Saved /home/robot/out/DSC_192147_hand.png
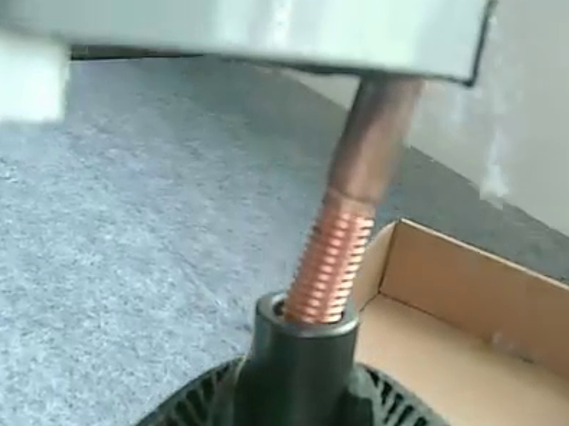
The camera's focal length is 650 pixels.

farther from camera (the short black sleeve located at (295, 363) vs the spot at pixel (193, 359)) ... The spot at pixel (193, 359).
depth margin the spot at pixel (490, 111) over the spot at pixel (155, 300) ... 185 mm.
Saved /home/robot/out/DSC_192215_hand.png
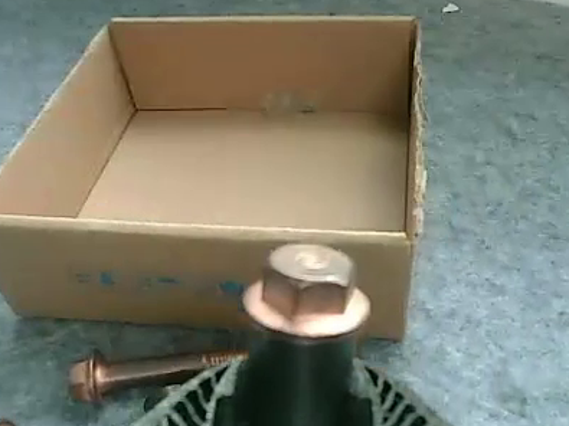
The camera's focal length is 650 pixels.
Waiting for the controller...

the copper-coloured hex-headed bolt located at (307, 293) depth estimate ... 100 mm.
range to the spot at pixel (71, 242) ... 229 mm.
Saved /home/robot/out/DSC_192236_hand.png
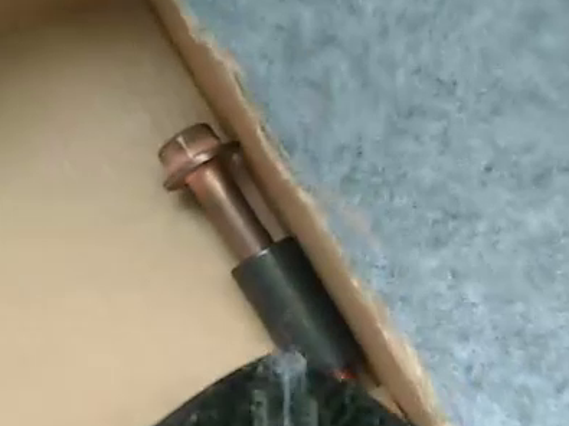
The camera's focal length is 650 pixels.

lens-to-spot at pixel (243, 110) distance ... 148 mm.
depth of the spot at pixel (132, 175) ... 175 mm.
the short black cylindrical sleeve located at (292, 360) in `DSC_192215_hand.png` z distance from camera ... 102 mm.
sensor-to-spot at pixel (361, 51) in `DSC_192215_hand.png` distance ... 322 mm.
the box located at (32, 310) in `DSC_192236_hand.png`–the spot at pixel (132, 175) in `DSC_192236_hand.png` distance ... 44 mm.
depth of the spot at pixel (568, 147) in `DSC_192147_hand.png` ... 489 mm.
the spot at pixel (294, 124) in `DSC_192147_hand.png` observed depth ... 628 mm.
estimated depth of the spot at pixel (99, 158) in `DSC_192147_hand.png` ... 495 mm.
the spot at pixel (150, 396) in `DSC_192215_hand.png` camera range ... 233 mm.
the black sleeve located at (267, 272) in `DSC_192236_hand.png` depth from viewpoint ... 160 mm.
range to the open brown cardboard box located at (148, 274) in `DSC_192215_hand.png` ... 234 mm.
